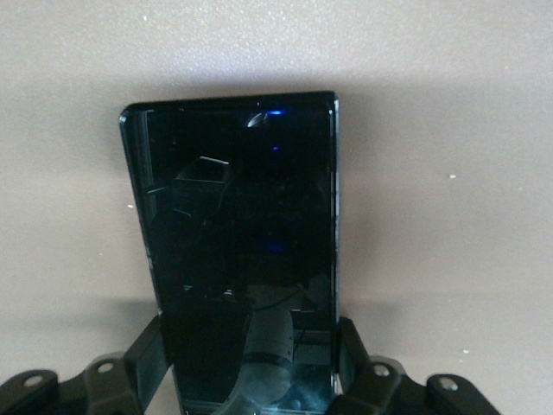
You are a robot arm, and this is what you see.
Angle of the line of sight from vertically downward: 21 deg
